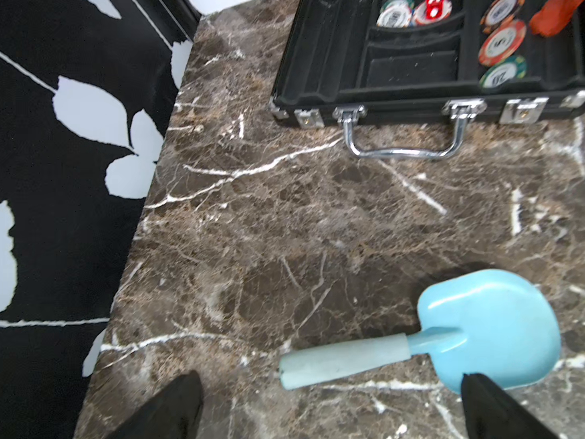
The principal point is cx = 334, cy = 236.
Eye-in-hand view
If the gripper's fingertips are the origin and the axes are the camera's (x right, y down, z forward), what are the blue shovel's coordinates in centimeters? Answer: 11.5, 1.7, 9.8
